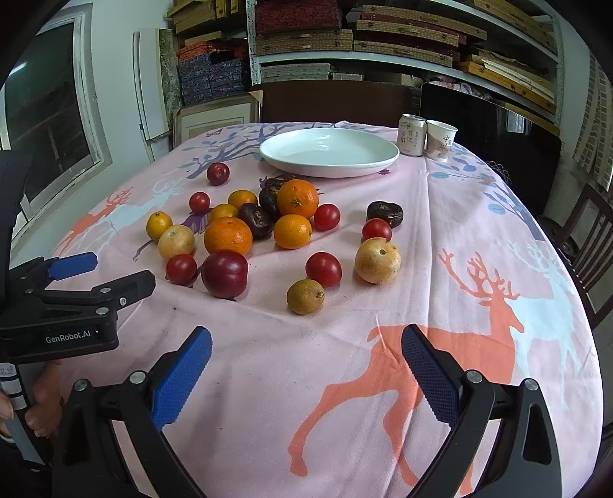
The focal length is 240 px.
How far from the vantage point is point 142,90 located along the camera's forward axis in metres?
0.88

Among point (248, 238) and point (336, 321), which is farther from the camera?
point (248, 238)

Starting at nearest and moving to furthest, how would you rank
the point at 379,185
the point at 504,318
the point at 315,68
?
the point at 504,318 < the point at 379,185 < the point at 315,68

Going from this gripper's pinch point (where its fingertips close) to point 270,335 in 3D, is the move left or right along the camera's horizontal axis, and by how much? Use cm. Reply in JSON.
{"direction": "left", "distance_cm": 2.8}

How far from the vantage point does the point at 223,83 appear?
1.11 metres

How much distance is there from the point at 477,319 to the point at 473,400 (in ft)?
0.49

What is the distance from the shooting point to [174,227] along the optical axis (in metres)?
0.23

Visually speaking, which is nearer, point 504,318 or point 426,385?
point 426,385

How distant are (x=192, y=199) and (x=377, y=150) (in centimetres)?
35.1

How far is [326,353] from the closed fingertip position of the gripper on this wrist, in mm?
39

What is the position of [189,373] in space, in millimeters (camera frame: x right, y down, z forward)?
(-50, 48, 83)

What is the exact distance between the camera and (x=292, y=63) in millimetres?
969

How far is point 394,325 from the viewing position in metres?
0.17

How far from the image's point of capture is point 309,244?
241 millimetres

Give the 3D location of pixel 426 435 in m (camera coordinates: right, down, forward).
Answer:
(0.075, 0.111, 0.105)

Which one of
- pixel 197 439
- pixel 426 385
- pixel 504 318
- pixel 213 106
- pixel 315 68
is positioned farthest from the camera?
pixel 213 106

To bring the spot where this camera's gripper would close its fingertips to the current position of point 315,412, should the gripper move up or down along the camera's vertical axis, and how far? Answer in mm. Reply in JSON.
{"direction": "down", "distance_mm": 58}

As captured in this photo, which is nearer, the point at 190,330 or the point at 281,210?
the point at 190,330

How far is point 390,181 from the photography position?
0.35 meters

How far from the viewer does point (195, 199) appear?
11.17 inches

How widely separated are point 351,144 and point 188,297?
1.435 ft

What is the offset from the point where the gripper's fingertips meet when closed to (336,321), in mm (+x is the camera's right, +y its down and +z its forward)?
(20, 9, 45)

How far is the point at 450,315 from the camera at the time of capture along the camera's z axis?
0.17 metres

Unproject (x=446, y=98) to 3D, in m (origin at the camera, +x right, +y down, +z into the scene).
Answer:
(0.661, -0.780, 0.783)

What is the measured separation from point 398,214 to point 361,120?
3.552 feet

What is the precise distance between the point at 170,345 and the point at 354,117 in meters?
1.27

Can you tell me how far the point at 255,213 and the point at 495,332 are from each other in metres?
0.26
